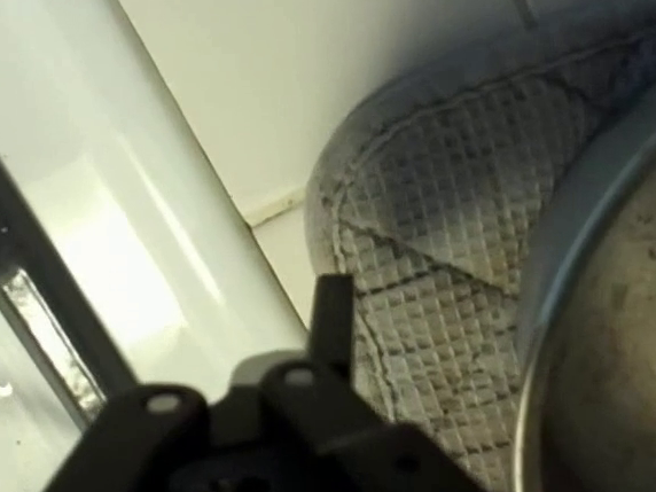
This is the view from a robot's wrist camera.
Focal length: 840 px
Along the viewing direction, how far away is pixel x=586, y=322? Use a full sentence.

Pixel x=586, y=322 is at a depth of 20.3 cm.

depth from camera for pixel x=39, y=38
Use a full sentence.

The depth of pixel x=39, y=38 is 19.4 cm.

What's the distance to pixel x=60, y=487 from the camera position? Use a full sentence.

The z-distance from the camera to pixel x=60, y=487 is 10.0 cm.

